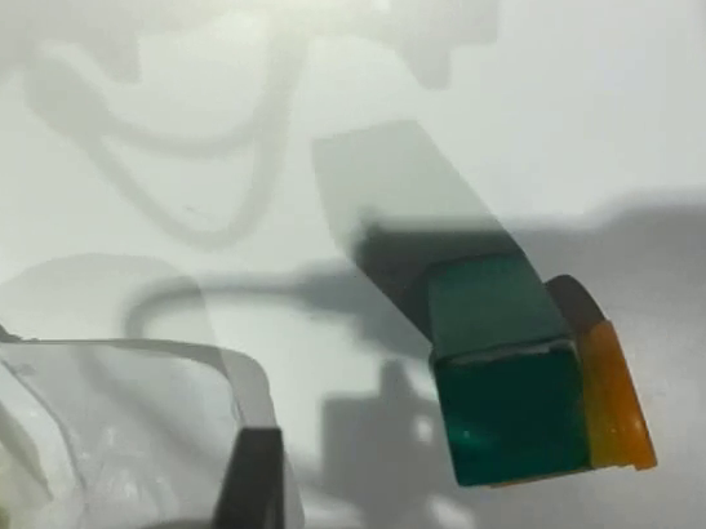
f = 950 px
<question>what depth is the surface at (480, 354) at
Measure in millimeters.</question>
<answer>Approximately 223 millimeters</answer>
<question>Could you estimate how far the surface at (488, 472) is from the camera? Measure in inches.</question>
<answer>Approximately 9.0 inches</answer>
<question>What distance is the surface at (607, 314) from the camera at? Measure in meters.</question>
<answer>Approximately 0.334 meters</answer>
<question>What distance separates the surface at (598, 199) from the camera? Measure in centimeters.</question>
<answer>Approximately 32.6 centimeters</answer>
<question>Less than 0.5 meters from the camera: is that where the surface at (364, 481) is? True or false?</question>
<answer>True</answer>
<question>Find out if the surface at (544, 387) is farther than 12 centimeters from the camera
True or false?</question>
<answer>True</answer>
